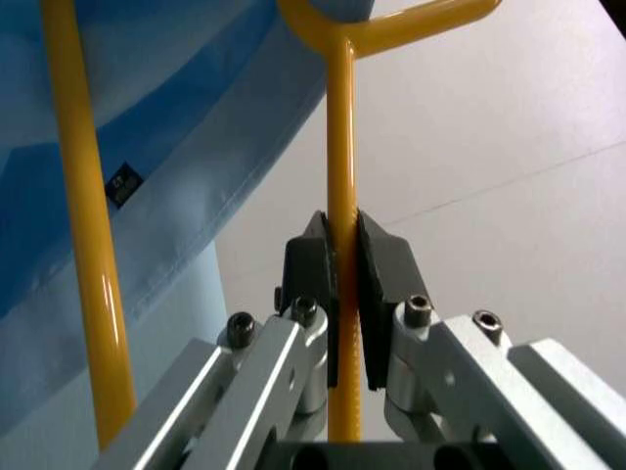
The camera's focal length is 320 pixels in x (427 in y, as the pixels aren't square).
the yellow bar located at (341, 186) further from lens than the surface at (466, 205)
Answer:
no
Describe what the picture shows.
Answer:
A gripper with black fingertips and silver metal links holds a yellow-orange rod that branches at the top, with another similar rod and blue sheet-like material to the left and a pale surface behind.
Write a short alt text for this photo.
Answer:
A robotic gripper closes around a glossy yellow-orange rod.
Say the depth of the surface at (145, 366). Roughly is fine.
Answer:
Roughly 431 mm.
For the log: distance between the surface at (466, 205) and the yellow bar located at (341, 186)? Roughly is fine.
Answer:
Roughly 727 mm in a straight line.
